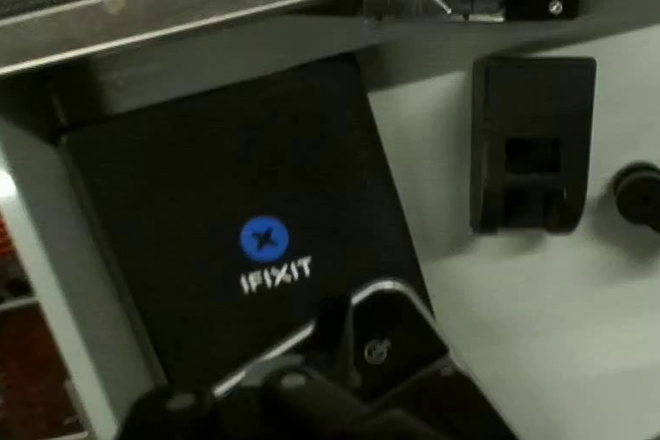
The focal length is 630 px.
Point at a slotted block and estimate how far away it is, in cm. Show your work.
Pixel: (534, 123)
Endpoints: (530, 231), (534, 58)
Size in pixels = sqrt((534 - 530)^2 + (231 - 58)^2) = 173 px
True size: about 7.7 cm
Depth = focal length * true size / size in pixels = 630 * 7.7 / 173 = 28.0 cm
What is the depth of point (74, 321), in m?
0.273
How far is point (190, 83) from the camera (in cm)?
29.3
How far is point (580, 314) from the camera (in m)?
0.333
